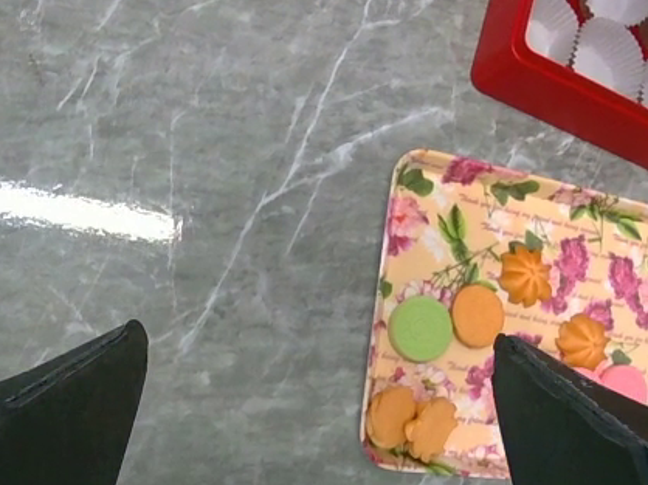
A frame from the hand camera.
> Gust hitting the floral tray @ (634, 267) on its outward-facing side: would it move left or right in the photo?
left
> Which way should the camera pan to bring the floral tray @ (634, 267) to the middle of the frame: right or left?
right
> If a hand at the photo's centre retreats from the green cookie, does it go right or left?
left
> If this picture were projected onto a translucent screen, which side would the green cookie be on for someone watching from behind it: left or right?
left
